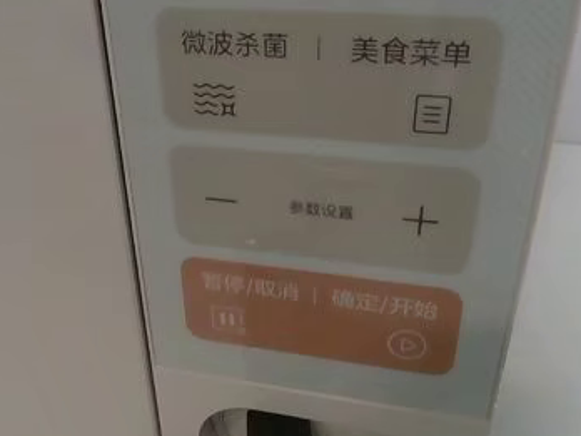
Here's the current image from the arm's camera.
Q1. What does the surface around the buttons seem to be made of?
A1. It seems to be smooth, slightly glossy plastic or glass.

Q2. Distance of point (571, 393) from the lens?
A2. 0.248 metres, roughly.

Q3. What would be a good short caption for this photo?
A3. Microwave control panel with Chinese labels

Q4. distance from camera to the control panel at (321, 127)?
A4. Estimated at 0.117 metres.

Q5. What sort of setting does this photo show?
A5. It is a close-up of the front of a pale appliance that looks like a microwave.

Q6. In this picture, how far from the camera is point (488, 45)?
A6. Roughly 0.105 metres from the viewpoint.

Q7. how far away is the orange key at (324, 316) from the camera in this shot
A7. 0.139 metres from the camera.

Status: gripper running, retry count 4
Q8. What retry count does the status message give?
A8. 4 retries

